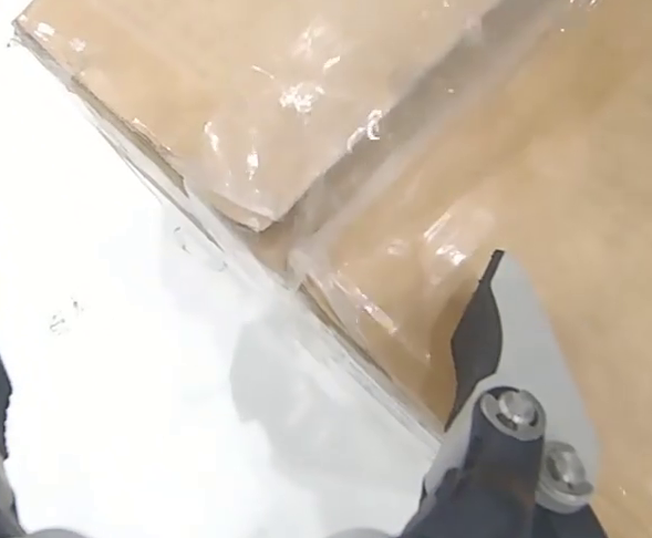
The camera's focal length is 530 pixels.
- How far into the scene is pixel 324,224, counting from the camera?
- 5.6 inches
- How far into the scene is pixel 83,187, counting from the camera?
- 12.2 inches
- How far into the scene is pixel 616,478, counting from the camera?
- 5.0 inches
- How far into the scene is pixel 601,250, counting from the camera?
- 5.6 inches
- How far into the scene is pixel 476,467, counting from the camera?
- 3.2 inches
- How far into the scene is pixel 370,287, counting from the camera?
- 5.4 inches
